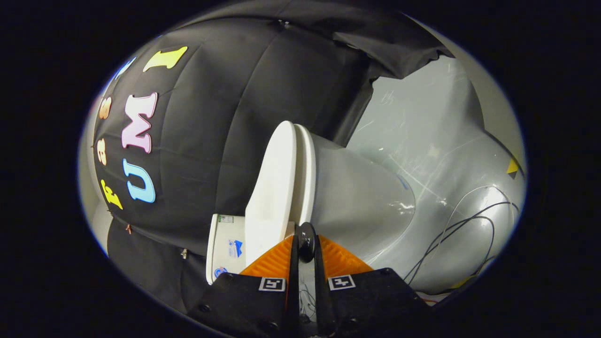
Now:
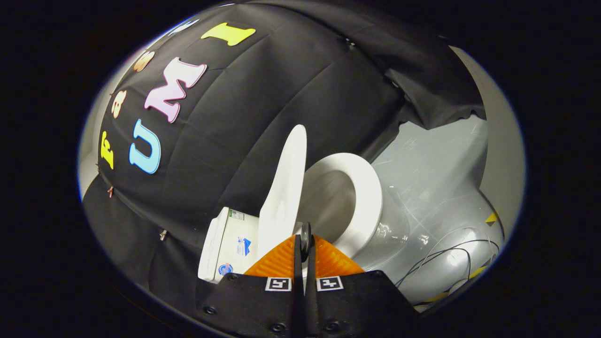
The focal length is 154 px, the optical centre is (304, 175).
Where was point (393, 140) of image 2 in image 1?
[370, 99]
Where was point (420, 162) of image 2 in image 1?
[406, 116]
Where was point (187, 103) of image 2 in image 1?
[154, 131]
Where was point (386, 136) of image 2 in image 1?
[362, 97]
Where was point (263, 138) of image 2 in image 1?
[230, 138]
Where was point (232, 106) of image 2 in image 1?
[191, 119]
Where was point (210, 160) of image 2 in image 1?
[193, 174]
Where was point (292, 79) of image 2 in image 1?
[235, 74]
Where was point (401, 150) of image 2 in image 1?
[382, 110]
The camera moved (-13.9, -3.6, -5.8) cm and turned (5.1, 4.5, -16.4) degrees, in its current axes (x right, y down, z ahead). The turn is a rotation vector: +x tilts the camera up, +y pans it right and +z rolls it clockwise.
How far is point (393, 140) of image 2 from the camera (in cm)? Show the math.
Same point in image 1: (370, 99)
Lens distortion: too large to triangulate
Depth ~ 82.8 cm
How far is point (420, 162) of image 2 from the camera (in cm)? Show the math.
Same point in image 1: (406, 116)
Lens distortion: too large to triangulate
Depth ~ 63.1 cm
